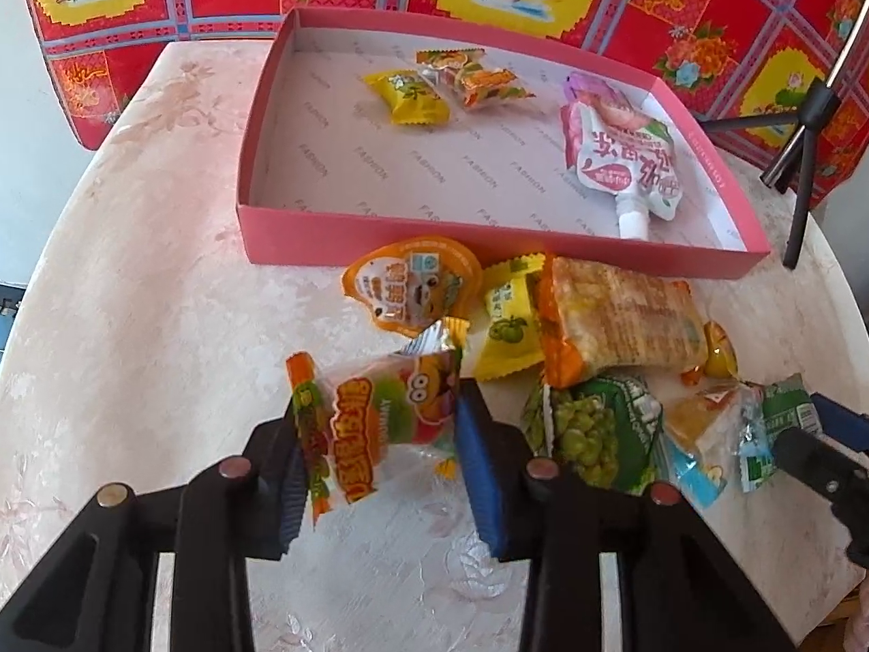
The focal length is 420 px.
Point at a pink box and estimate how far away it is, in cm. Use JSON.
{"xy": [334, 183], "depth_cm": 17.5}
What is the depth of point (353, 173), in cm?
17.9
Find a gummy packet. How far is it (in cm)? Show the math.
Position in the image: (418, 281)
Endpoints: (365, 305), (476, 259)
Apparent span = √((476 − 365)² + (305 − 259)²) = 120 px
Real span ≈ 4.1 cm
Depth = focal length × real span / apparent span = 420 × 4.1 / 120 = 14.3 cm
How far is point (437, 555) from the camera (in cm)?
10.6
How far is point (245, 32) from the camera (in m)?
0.241
